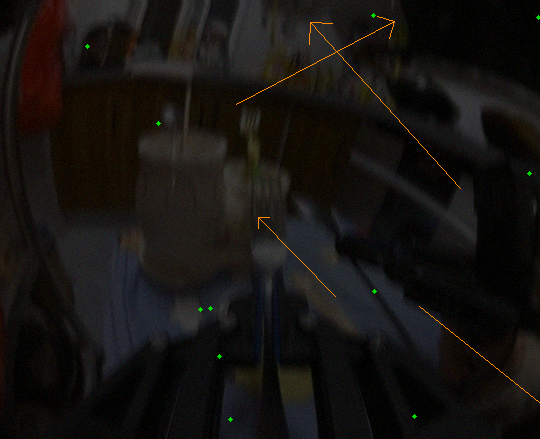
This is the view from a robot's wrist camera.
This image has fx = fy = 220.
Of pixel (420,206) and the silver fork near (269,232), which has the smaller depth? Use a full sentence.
Looking at pixel (420,206) and the silver fork near (269,232), what sits nearer the lens is the silver fork near (269,232).

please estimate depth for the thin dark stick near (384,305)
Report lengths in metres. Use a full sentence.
Along the camera's viewing axis, the thin dark stick near (384,305) is 0.269 metres out.

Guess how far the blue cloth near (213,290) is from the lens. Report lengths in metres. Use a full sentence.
The distance between the lens and the blue cloth near (213,290) is 0.240 metres.

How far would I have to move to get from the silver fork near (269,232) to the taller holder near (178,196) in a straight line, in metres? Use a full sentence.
Going straight from the silver fork near (269,232) to the taller holder near (178,196) covers 0.079 metres.

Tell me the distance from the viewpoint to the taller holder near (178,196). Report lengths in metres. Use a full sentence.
The distance between the lens and the taller holder near (178,196) is 0.169 metres.

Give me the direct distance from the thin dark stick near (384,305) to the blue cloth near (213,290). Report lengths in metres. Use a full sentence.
The direct distance between the thin dark stick near (384,305) and the blue cloth near (213,290) works out to 0.233 metres.

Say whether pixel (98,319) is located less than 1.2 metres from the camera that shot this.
yep

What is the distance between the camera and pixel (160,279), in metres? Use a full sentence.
From the look of it, pixel (160,279) is 0.206 metres from the camera.

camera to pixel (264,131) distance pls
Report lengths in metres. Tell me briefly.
In camera coordinates, pixel (264,131) has a depth of 1.041 metres.

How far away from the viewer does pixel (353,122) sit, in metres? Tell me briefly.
The distance between the lens and pixel (353,122) is 0.669 metres.

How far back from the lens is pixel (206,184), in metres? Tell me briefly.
Along the camera's viewing axis, pixel (206,184) is 0.180 metres out.

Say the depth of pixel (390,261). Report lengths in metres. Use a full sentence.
From the viewpoint of this photo, pixel (390,261) is 0.138 metres away.

